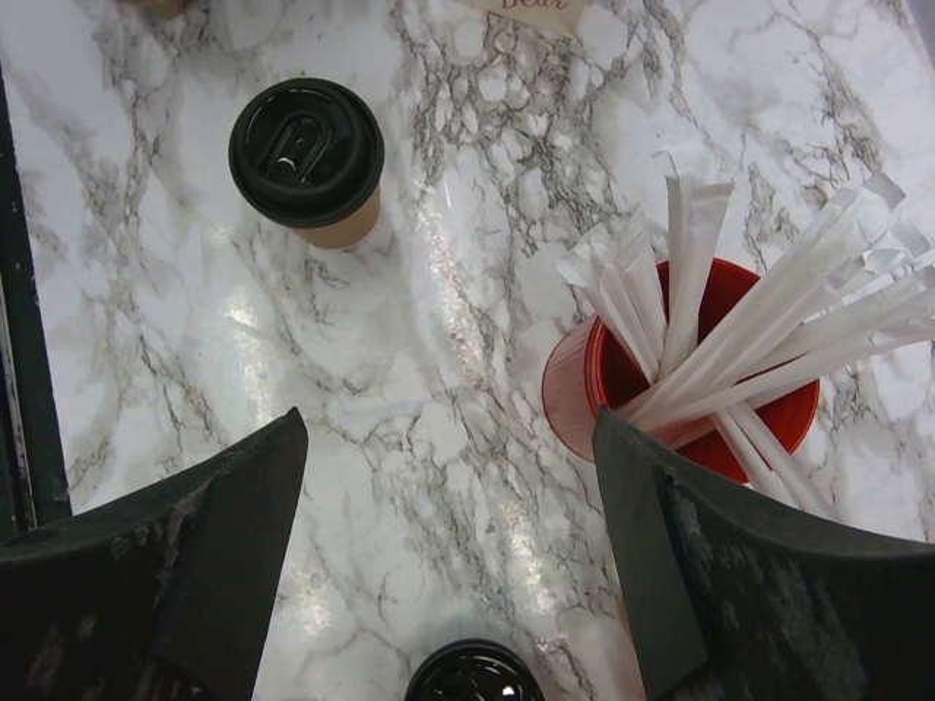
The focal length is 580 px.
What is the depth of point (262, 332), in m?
0.408
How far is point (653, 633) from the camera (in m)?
0.104
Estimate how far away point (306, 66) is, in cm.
43.7
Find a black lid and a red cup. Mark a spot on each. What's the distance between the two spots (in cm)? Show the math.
Black lid: pixel (307, 139), depth ≈ 32.0 cm
Red cup: pixel (589, 373), depth ≈ 27.1 cm
Difference in the image plane ≈ 19.6 cm
Depth difference = 32.0 - 27.1 = 4.9 cm
Straight-line distance = sqrt(difference in the image plane^2 + depth difference^2) = sqrt(19.6^2 + 4.9^2) = 20.2 cm
